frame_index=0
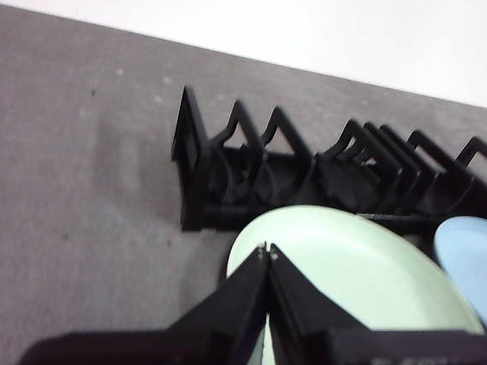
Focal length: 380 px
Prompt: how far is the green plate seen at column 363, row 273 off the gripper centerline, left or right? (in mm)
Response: 86mm right

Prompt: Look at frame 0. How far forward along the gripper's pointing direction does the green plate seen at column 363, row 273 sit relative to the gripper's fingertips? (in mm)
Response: 178mm

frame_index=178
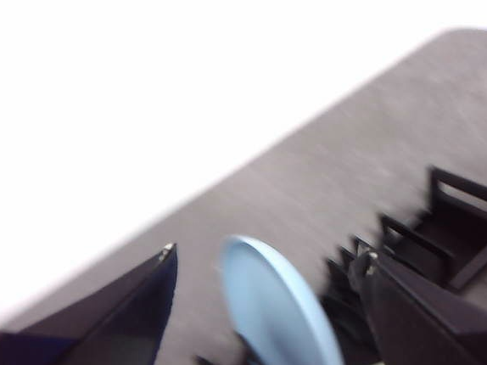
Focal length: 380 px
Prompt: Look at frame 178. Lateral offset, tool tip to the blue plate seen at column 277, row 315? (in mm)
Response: 12mm right

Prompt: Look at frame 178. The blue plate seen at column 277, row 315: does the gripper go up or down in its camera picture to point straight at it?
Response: down

